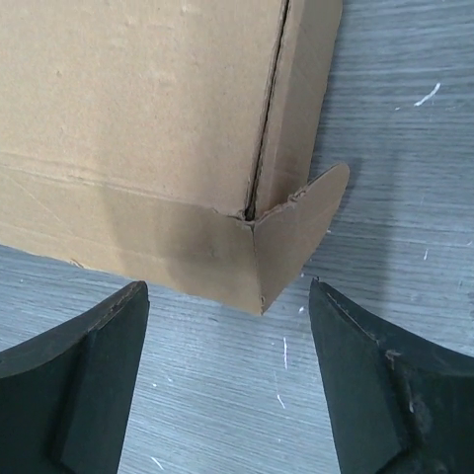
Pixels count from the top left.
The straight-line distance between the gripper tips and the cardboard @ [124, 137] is 68 millimetres.
